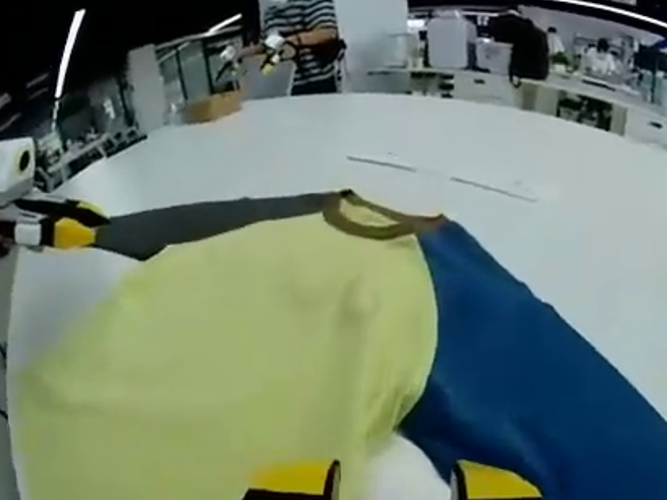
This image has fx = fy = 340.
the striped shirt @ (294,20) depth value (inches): 53.6
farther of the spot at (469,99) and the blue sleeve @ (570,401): spot at (469,99)
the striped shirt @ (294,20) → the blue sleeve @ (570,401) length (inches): 68.1
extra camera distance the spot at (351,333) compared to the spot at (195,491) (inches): 2.4
